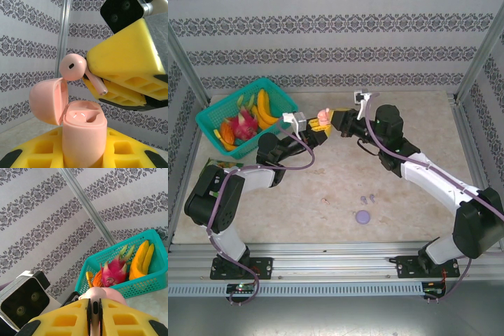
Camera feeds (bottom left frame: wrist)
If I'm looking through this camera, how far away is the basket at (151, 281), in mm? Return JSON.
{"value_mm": 402}
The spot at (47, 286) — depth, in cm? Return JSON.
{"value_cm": 17.6}
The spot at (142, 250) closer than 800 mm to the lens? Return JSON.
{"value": true}
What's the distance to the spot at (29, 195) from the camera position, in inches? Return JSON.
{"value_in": 24.9}
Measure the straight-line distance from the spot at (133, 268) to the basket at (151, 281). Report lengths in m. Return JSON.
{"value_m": 0.106}
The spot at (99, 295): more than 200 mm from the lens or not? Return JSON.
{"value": false}
